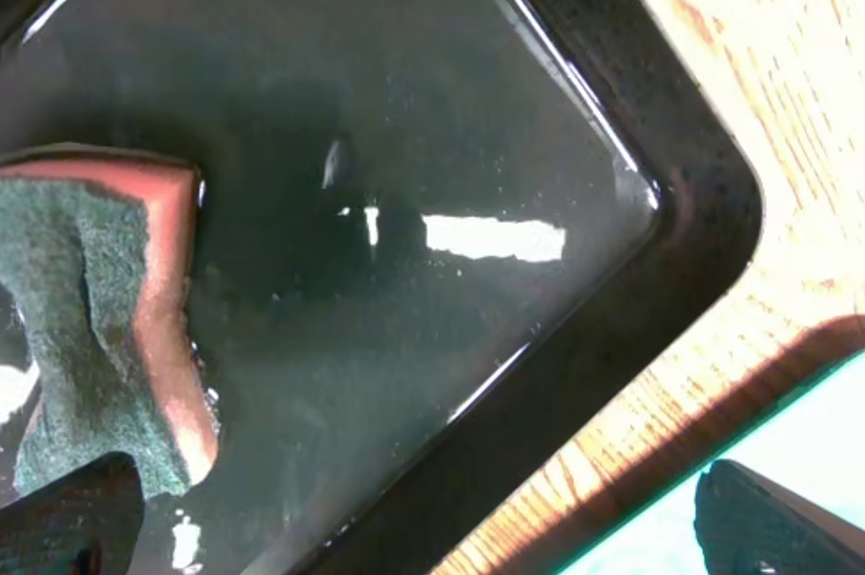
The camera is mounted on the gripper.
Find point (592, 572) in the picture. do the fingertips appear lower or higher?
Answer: higher
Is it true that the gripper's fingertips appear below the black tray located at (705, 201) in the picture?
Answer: yes
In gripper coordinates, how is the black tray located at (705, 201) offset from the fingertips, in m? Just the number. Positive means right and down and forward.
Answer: 0.088, -0.017, 0.099
